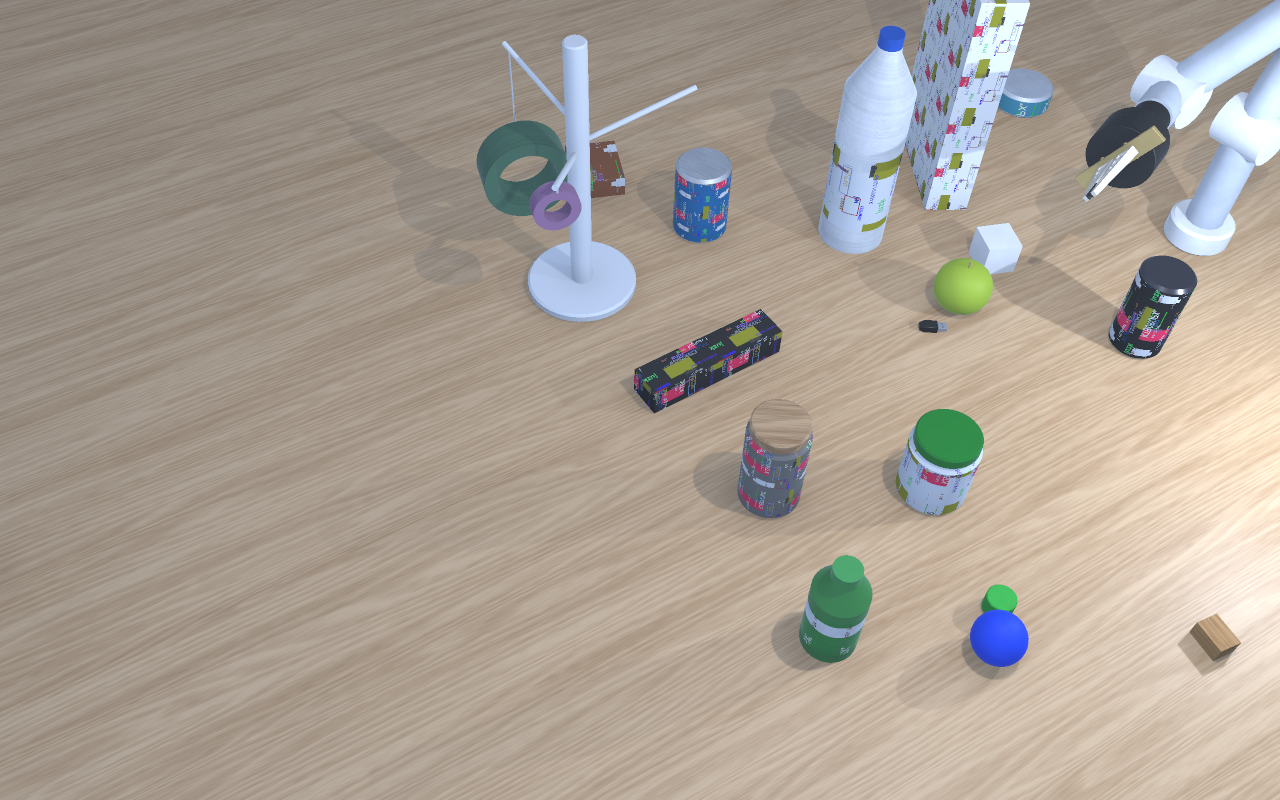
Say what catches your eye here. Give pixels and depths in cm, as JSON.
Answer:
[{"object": "can", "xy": [1026, 93], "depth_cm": 173.1}, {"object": "bottle", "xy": [835, 610], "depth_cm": 109.6}]

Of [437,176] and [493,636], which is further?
[437,176]

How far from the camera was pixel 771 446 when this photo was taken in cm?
117.9

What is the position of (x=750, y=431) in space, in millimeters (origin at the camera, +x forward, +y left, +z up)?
(1198, -115, -33)

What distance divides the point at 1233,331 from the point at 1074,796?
0.699 meters

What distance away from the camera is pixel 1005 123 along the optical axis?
5.710 ft

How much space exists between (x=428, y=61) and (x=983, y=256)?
0.912m

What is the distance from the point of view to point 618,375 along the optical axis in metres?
1.408

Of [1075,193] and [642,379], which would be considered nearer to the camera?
[642,379]

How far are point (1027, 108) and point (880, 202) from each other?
40.9cm

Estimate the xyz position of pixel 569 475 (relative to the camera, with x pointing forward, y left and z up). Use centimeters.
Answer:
(131.2, 8.1, -8.6)

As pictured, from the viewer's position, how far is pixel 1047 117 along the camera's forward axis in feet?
5.747

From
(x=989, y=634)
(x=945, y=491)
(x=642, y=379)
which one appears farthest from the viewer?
(x=642, y=379)

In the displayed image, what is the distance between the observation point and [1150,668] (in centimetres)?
117.1

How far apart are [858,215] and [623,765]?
30.55 inches

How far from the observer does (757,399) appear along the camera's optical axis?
138.8cm

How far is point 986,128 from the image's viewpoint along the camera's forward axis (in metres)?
1.505

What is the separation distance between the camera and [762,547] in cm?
125.5
